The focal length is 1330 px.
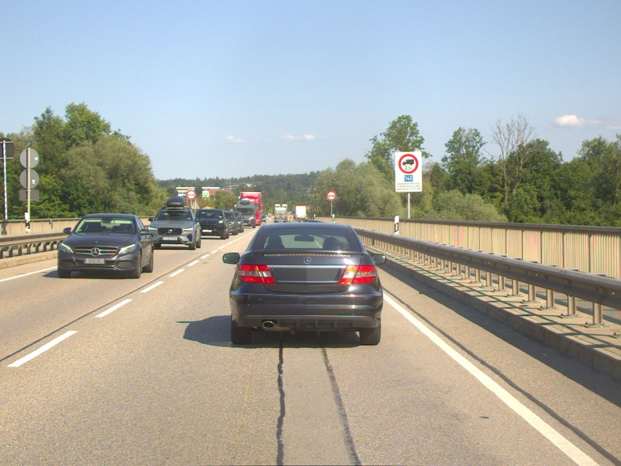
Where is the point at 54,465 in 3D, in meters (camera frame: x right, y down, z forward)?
(-1.51, 1.36, 7.84)

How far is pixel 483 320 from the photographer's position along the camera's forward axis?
60.4ft

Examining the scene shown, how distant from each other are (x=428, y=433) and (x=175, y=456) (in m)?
1.91

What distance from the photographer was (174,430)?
9033 mm

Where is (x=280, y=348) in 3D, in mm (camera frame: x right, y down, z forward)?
(-326, 1262, 14609)

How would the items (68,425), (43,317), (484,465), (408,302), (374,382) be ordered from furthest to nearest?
(408,302) → (43,317) → (374,382) → (68,425) → (484,465)

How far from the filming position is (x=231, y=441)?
876 cm

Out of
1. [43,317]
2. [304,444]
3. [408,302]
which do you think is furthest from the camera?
[408,302]

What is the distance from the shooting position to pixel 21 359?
43.7 feet

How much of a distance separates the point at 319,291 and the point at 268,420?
410 centimetres

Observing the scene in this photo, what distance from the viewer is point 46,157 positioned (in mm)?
40154

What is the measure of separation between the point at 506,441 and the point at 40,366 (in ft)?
18.2

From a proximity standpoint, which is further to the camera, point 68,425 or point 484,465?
point 68,425

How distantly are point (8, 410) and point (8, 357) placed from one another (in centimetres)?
355

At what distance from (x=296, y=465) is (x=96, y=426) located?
1.98 meters

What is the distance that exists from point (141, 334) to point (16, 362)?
3.15m

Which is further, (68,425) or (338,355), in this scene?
(338,355)

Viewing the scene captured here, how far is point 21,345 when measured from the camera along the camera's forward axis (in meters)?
14.6

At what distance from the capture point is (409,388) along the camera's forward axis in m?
11.6

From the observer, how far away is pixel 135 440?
28.8 ft

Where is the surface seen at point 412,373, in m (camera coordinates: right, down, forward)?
(0.95, 1.30, 12.35)

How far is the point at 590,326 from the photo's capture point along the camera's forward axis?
1545 cm

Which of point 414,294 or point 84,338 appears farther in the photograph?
point 414,294
